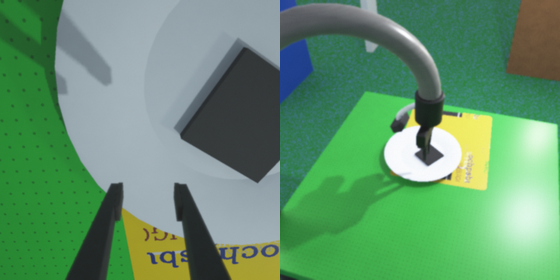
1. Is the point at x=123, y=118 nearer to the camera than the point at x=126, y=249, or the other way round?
Comparing the point at x=126, y=249 with the point at x=123, y=118, the nearer to the camera is the point at x=123, y=118.
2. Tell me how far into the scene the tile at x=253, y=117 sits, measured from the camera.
The estimated depth of the tile at x=253, y=117 from the camera is 15.5 centimeters.
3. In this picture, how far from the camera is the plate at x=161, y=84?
Along the camera's viewing axis, the plate at x=161, y=84 is 15.6 centimeters out.
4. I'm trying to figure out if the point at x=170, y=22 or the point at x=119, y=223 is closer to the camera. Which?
Out of the point at x=170, y=22 and the point at x=119, y=223, closest to the camera is the point at x=170, y=22.
